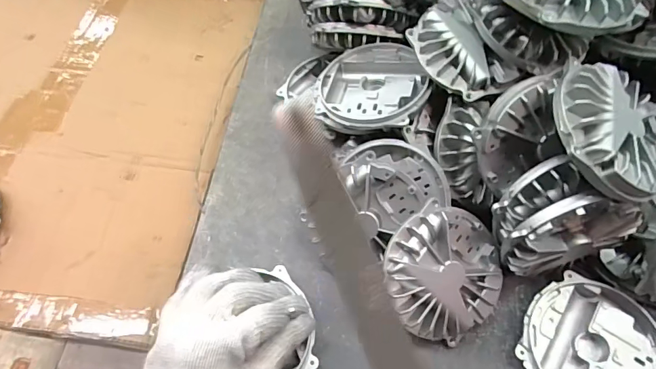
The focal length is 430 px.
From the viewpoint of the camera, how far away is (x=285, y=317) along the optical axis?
338 millimetres

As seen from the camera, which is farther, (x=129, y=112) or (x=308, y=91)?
(x=129, y=112)

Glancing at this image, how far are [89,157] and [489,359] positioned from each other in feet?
1.73

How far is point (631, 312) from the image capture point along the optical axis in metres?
0.37

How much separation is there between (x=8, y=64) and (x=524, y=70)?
74.0 cm

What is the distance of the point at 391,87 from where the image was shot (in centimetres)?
41.2

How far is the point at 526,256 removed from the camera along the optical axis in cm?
33.8

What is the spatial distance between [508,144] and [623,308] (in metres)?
0.18

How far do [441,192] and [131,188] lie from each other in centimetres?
38.6

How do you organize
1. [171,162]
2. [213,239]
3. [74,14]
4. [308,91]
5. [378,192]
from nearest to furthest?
[378,192], [213,239], [308,91], [171,162], [74,14]

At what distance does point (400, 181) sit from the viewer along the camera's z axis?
1.248 ft

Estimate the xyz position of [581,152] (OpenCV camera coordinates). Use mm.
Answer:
(173, -21, 295)

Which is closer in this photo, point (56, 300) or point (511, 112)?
point (511, 112)

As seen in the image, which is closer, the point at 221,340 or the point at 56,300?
the point at 221,340

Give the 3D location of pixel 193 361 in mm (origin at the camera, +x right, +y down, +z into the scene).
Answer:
(-90, 118, 290)

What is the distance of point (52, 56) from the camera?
0.70 meters

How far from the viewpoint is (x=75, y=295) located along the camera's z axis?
48.0cm

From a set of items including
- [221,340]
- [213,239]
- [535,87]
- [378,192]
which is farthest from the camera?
[213,239]

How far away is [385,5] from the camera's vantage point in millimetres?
431

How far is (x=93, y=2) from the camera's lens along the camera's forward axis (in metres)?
0.74

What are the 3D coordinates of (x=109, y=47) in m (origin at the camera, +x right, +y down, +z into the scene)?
(-0.338, -0.211, 0.669)

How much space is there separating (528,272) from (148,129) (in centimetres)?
50.3

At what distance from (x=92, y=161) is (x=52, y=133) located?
0.08m
